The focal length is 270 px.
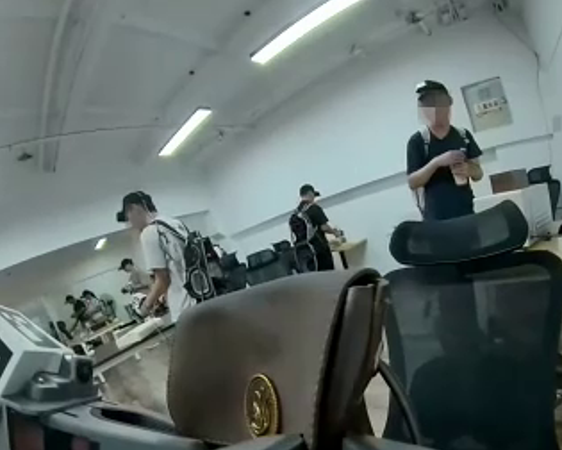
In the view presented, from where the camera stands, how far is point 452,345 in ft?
1.812

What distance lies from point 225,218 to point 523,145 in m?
4.866

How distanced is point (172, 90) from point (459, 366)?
4080 mm

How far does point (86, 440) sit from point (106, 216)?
16.039 feet

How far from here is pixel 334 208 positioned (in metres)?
3.893

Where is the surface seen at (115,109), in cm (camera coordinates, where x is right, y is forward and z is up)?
(-213.3, 336.7, 156.9)

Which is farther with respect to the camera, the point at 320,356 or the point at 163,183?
the point at 163,183

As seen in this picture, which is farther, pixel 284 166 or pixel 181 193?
pixel 181 193

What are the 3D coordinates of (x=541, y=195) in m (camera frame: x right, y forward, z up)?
(1.249, 1.003, 0.237)

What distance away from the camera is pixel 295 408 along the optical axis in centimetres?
9.3

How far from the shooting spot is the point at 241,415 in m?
0.114

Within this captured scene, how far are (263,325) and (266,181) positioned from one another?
178.68 inches

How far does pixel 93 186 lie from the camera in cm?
410.9

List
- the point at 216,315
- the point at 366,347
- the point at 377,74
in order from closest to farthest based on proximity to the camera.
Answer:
the point at 366,347
the point at 216,315
the point at 377,74

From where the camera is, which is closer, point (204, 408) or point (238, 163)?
point (204, 408)

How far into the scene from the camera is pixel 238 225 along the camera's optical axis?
524.7 centimetres

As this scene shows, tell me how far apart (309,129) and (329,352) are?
162.17 inches

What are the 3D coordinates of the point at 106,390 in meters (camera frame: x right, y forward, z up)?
(-2.466, 2.924, -2.021)

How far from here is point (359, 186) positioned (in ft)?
11.826

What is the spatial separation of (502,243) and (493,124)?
2.902m

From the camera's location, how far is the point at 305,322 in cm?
10.7

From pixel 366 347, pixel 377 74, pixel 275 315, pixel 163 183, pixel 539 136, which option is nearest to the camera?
pixel 366 347

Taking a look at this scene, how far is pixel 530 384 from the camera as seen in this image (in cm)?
37.9
